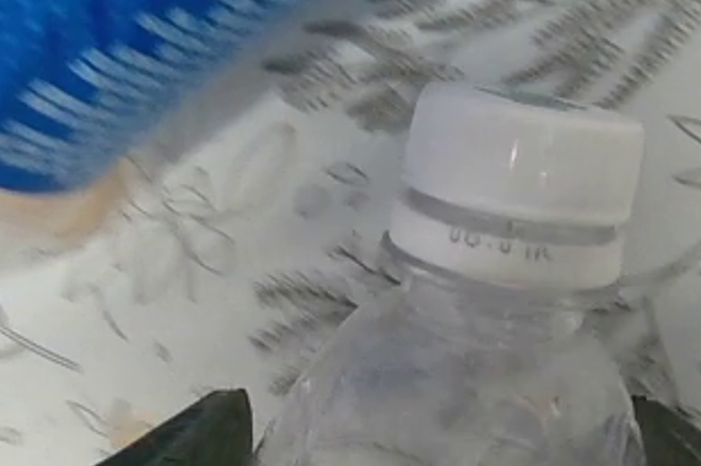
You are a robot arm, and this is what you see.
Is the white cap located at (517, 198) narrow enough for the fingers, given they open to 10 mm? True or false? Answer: false
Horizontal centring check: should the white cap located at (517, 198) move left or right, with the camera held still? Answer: left
